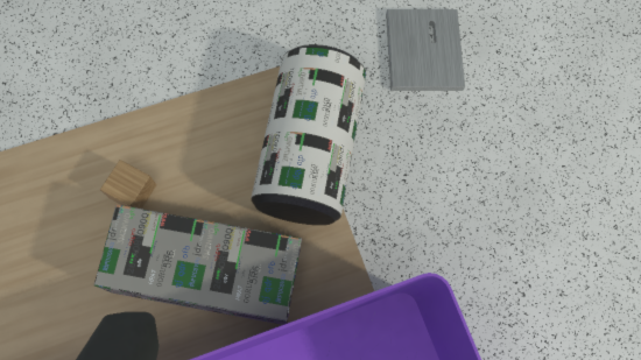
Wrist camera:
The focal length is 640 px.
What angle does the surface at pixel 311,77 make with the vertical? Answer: Roughly 79 deg
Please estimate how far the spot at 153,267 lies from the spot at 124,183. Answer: Roughly 75 millimeters
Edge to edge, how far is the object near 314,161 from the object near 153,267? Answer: Roughly 19 millimeters
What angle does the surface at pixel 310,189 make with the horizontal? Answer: Roughly 14 deg
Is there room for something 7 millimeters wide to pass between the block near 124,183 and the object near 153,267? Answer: No
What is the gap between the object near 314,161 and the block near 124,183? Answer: Roughly 77 millimeters
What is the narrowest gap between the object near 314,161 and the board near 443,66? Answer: Roughly 31 millimeters
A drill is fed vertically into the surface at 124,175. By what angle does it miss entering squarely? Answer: Roughly 0 deg
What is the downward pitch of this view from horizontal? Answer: Roughly 74 deg
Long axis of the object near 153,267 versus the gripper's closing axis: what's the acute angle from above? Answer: Roughly 11 deg
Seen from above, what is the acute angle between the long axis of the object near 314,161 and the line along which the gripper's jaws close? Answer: Roughly 79 deg
